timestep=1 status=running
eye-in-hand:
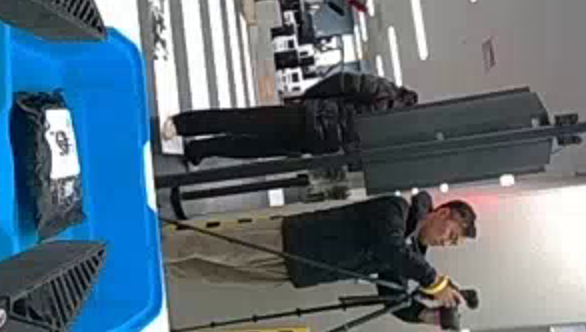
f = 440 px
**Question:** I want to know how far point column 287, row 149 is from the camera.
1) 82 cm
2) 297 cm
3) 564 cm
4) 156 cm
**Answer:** 2) 297 cm

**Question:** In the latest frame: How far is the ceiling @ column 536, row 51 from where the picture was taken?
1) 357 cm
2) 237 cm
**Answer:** 1) 357 cm

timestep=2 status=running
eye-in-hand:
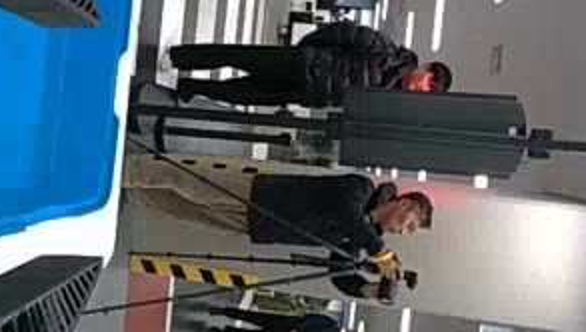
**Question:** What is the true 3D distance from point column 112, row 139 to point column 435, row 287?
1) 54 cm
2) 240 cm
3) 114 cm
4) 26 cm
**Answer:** 2) 240 cm

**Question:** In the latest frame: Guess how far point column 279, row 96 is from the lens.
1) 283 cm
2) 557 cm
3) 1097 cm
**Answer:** 1) 283 cm

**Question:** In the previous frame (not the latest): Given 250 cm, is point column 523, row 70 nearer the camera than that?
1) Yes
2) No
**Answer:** 2) No

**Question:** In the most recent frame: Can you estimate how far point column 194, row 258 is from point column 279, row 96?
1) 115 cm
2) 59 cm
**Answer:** 1) 115 cm

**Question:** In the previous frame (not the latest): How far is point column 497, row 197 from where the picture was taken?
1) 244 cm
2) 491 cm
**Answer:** 1) 244 cm

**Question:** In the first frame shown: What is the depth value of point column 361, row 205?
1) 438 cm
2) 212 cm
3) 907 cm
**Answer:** 2) 212 cm

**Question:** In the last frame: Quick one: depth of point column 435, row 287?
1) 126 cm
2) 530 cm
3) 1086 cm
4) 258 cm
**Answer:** 4) 258 cm

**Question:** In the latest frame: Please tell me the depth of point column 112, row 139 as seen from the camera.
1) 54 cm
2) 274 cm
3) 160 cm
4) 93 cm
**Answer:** 1) 54 cm

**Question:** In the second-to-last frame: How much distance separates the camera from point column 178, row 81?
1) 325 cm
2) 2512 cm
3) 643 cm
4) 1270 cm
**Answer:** 1) 325 cm

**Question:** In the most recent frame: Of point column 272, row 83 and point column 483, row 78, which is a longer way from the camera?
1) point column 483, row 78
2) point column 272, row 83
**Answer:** 1) point column 483, row 78

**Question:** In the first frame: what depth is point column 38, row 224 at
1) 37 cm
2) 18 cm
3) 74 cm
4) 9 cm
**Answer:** 1) 37 cm

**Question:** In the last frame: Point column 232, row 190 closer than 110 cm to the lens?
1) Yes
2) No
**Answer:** 2) No

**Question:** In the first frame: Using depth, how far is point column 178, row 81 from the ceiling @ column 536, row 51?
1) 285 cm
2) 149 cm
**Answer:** 1) 285 cm

